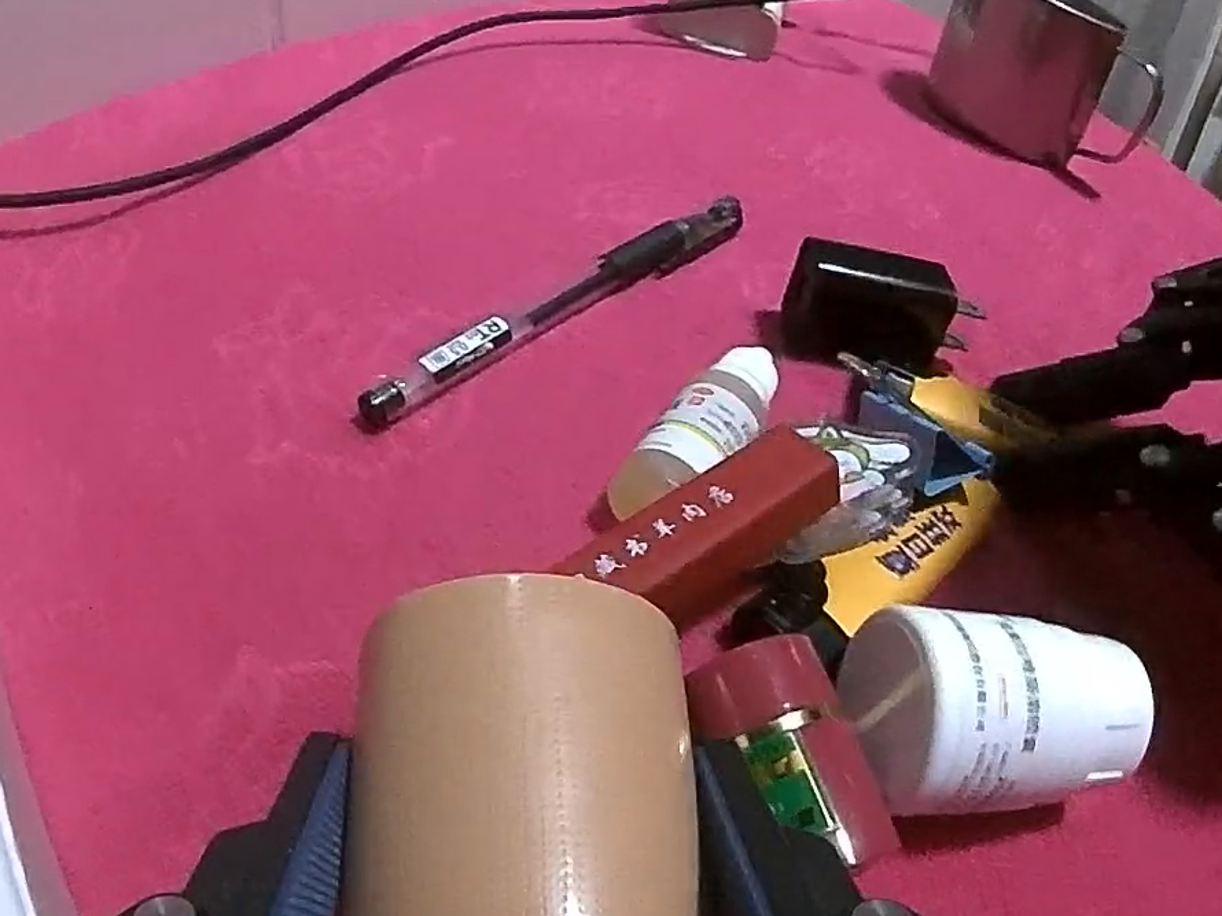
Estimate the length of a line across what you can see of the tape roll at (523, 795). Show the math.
Actual span ~ 4.2 cm
Edge pixels: (353, 782), (694, 782)
Span in the image = 694 - 353 = 341 px
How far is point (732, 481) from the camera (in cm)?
14.8
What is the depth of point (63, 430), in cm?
18.0
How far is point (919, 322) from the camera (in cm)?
20.2
